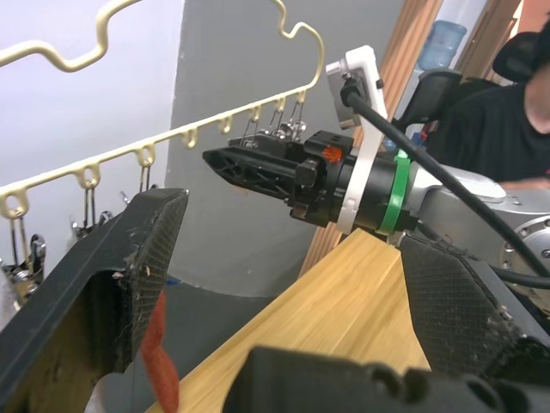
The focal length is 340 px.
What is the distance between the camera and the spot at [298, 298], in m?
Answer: Close to 0.449 metres.
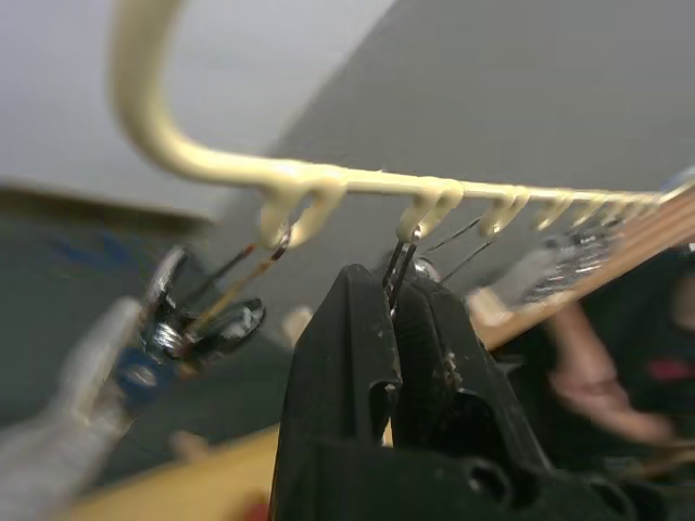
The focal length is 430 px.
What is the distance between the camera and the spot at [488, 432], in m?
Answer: Close to 0.062 metres.
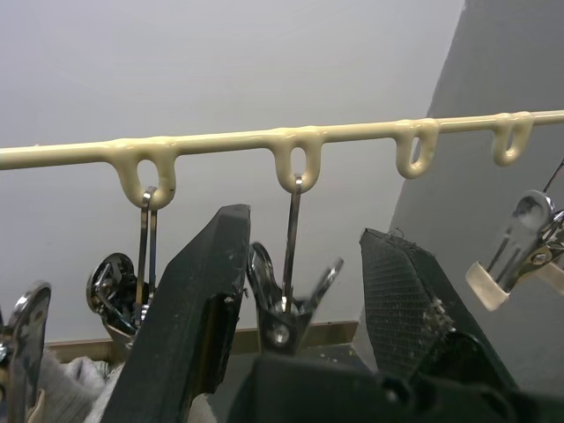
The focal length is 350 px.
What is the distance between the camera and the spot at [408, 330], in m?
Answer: Close to 0.073 metres.
